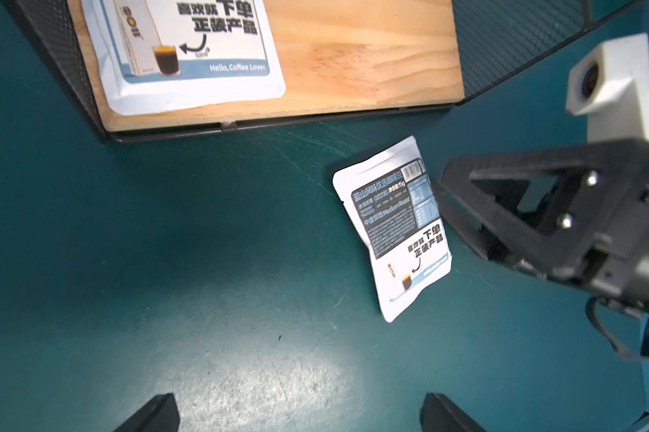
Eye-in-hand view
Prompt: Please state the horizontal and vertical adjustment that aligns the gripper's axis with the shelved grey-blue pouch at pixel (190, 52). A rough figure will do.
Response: 6 centimetres to the left / 11 centimetres up

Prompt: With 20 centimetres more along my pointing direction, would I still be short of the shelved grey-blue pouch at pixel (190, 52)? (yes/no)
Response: no

